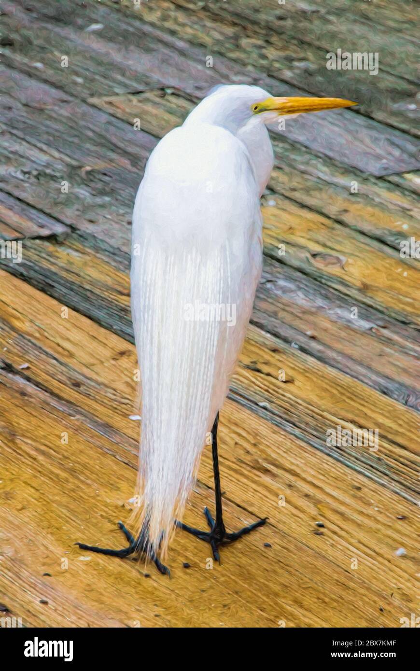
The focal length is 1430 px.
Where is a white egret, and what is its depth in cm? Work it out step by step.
Location: (196, 293)
Edge pixels: (156, 565), (233, 85)
Span in the image = sqrt((233 - 156)^2 + (565 - 85)^2) = 486 px
Real span ≈ 57.0 cm
Distance from the camera = focal length * real span / span in the image = 1430 * 57.0 / 486 = 167.7 cm
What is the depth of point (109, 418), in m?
2.042
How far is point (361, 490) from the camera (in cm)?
195.1
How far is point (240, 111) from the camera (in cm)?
174.1
